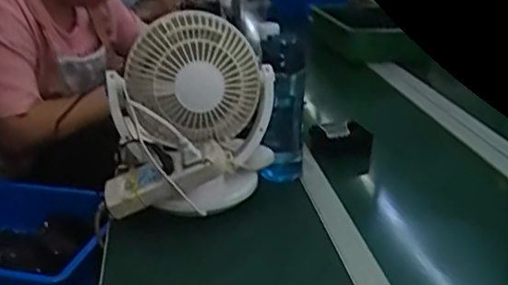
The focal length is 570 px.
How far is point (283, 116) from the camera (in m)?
0.90
